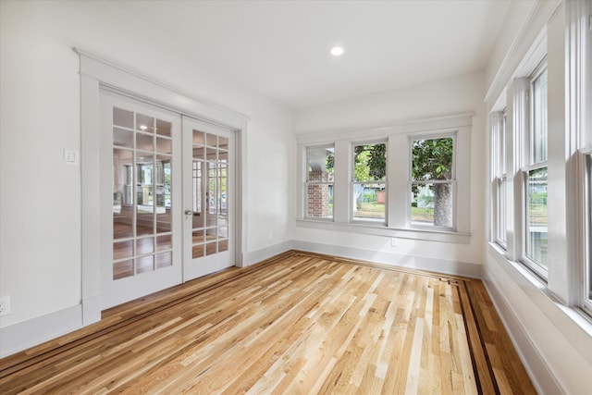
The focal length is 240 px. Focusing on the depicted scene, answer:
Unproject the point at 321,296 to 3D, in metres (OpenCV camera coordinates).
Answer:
(0.30, 1.15, 2.81)

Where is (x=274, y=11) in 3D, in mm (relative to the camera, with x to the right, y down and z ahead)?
(-209, -1788, 2322)

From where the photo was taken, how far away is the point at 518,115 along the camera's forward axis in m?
2.13

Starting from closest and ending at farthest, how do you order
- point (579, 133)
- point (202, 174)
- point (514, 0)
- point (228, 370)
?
point (579, 133)
point (228, 370)
point (514, 0)
point (202, 174)

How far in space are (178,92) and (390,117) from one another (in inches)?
125

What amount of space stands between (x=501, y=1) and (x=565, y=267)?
2.35 meters

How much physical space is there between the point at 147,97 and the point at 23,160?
122cm

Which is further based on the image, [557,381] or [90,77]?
[90,77]

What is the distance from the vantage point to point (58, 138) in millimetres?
2002

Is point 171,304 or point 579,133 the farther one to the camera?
point 171,304

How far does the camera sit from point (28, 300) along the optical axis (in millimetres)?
1857

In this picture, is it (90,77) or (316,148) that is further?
(316,148)

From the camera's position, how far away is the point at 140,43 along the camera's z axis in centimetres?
255

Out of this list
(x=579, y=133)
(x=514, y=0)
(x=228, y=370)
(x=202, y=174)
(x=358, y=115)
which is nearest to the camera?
(x=579, y=133)

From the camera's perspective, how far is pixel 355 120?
4328 mm

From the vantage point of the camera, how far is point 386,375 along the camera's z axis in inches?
62.8

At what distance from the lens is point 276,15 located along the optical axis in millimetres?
2371

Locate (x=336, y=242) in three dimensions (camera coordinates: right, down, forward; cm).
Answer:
(76, 85, 455)

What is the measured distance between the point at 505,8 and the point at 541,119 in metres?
1.20

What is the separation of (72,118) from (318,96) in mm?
3484

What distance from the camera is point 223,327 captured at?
2164mm

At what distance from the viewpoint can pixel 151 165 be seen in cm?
274

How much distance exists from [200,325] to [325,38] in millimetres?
3225
